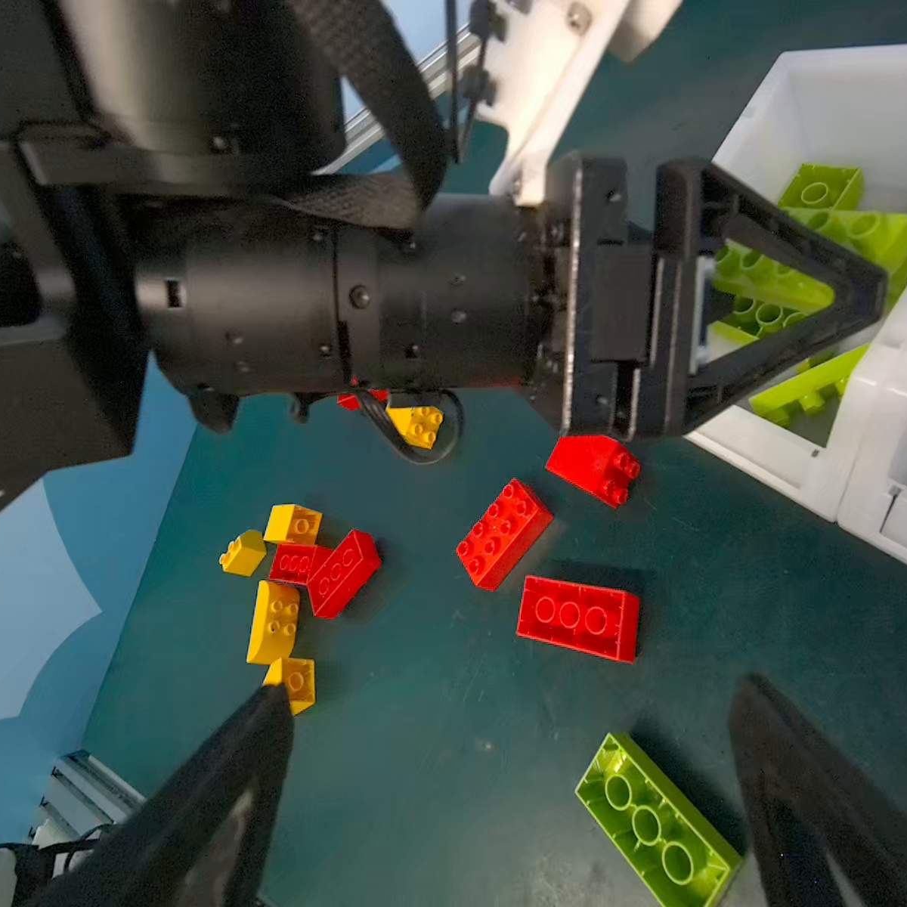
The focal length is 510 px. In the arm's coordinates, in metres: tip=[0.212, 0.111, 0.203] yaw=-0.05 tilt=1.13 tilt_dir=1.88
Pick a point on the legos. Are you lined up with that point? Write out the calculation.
Legos: at (578, 617)
Spot straight below the gripper: (746, 724)
Error right in the picture ≈ -0.074 m
Error up in the picture ≈ 0.050 m
Picture right, in the arm's axes = (cos(yaw), sin(yaw)) = (cos(-0.05), sin(-0.05)) = (0.999, -0.050)
Picture up, in the arm's axes = (-sin(yaw), cos(yaw)) = (0.050, 0.999)
Move = error right × picture right + error up × picture up = -0.074 × (0.999, -0.050) + 0.050 × (0.050, 0.999) = (-0.071, 0.054) m
New position = tip + move = (0.212, 0.111) + (-0.071, 0.054) = (0.141, 0.165) m
Distance to move = √((-0.071)² + 0.054²) = 0.089 m
Lined up (within 0.02 m)? 0.089 ≥ 0.02, so no
